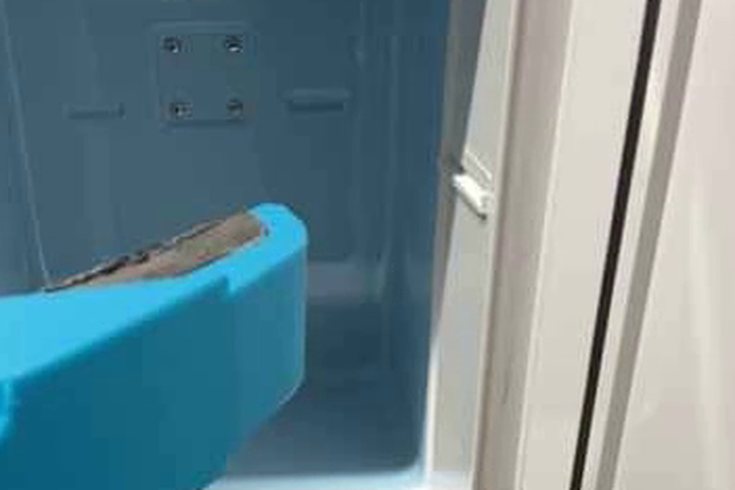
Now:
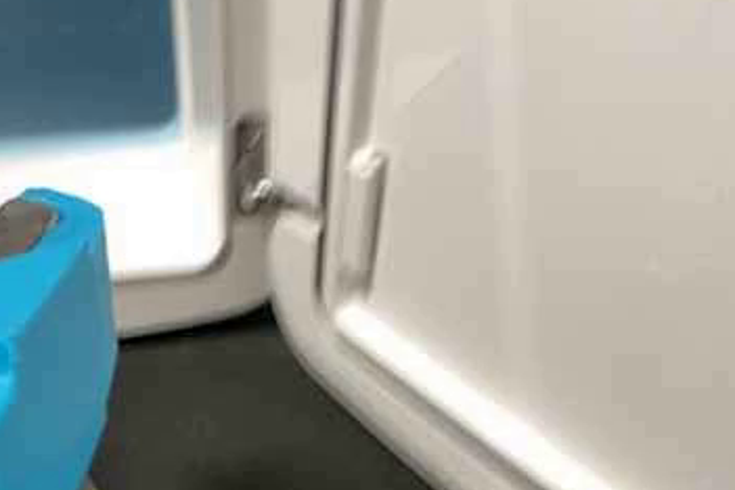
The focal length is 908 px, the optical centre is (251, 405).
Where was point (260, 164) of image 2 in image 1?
out of view
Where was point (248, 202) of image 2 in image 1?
out of view
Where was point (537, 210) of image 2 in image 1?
out of view
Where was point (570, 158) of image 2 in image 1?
out of view
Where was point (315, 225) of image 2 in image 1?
out of view
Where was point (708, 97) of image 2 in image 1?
out of view
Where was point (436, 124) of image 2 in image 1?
out of view
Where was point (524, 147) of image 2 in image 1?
out of view
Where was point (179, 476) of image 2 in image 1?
out of view
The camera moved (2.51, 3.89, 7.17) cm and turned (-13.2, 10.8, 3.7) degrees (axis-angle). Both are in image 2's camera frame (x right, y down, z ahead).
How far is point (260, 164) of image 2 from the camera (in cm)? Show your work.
Same point in image 1: out of view, so can't triangulate
Estimated depth ≈ 27.8 cm
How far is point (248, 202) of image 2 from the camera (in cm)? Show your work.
Same point in image 1: out of view, so can't triangulate
Estimated depth ≈ 28.2 cm
